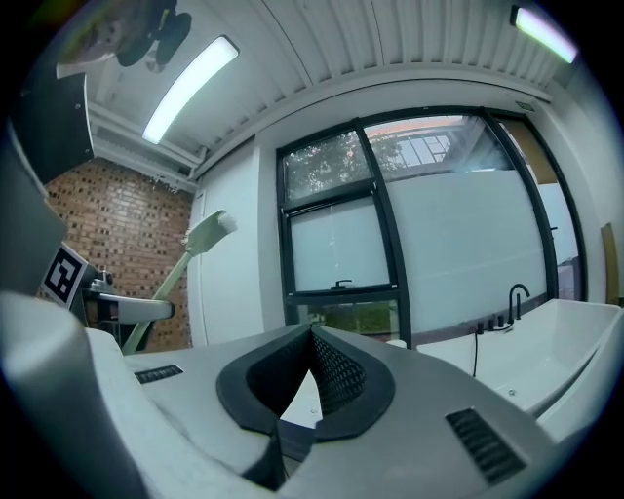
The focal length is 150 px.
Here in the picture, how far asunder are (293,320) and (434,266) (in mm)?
1435

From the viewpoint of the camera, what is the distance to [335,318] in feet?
4.350

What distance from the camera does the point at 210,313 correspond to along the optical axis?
5.131ft

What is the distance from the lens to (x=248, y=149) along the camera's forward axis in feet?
5.791

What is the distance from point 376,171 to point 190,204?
9.655ft

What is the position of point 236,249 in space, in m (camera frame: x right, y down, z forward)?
(-0.769, 0.019, 1.492)

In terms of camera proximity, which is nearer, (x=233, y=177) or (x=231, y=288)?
(x=231, y=288)

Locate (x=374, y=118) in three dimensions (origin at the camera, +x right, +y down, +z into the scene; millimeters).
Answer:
(869, -1700, 1470)

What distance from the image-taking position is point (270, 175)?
67.21 inches

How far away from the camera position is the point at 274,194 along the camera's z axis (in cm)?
170.8

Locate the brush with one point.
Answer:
[186,262]

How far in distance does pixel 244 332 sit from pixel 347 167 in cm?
207.5

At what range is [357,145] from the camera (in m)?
1.519

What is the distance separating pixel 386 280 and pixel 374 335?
52.1 centimetres

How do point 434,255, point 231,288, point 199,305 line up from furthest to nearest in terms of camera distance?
point 199,305
point 231,288
point 434,255

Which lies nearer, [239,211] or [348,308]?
[348,308]

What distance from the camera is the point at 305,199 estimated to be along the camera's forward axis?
5.144 ft

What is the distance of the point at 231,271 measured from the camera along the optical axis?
1479 millimetres
